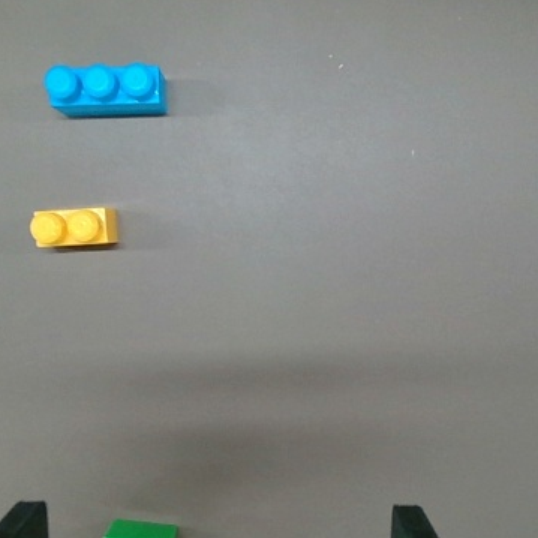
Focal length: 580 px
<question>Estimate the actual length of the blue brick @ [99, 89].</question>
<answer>Around 0.096 meters.</answer>
